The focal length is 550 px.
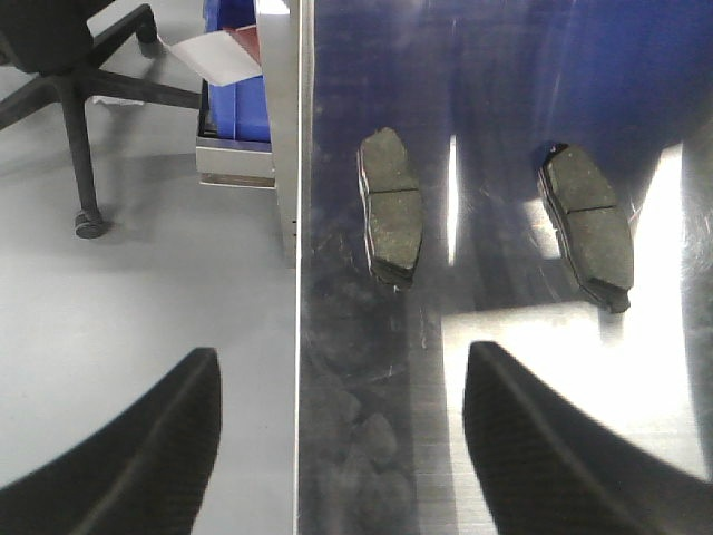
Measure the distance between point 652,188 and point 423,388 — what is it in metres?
0.20

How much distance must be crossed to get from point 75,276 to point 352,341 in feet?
3.33

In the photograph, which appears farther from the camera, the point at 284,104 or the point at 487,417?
the point at 284,104

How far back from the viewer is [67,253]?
1.16 meters

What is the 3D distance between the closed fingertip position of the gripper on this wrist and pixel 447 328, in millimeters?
188

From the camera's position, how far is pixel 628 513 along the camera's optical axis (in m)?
0.06

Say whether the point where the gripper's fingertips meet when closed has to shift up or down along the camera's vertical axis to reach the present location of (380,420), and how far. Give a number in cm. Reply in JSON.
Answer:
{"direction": "down", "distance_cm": 5.7}

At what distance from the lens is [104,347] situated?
1074 millimetres

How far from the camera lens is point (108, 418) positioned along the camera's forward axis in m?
1.02

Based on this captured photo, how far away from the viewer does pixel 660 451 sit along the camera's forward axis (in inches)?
10.80

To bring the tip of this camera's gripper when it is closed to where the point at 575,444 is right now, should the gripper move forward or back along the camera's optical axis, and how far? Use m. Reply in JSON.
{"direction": "back", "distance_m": 0.040}

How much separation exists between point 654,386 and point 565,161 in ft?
0.47

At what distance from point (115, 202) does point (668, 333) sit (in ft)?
3.80

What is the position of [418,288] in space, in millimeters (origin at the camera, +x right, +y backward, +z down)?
(41, -311, 24)

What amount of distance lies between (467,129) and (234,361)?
0.82 metres

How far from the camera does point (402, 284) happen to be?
0.31 m

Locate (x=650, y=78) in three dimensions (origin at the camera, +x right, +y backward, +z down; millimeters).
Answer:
(218, -398, -120)

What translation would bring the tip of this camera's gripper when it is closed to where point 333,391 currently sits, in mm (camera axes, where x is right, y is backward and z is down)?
(-6, -161, 45)

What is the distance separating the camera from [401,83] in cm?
38.7

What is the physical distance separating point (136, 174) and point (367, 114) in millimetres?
1017

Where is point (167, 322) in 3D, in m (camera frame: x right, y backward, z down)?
(-0.355, -1.103, 0.155)

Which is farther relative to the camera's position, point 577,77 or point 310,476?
point 577,77

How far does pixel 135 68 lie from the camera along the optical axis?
141.3 centimetres

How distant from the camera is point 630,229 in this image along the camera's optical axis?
33.6 cm

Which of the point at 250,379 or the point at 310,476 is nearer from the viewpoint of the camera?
the point at 310,476

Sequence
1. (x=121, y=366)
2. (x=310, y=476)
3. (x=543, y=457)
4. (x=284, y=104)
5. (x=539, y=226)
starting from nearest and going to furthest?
(x=543, y=457)
(x=310, y=476)
(x=539, y=226)
(x=284, y=104)
(x=121, y=366)

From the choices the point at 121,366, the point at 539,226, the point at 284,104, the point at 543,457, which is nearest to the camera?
the point at 543,457
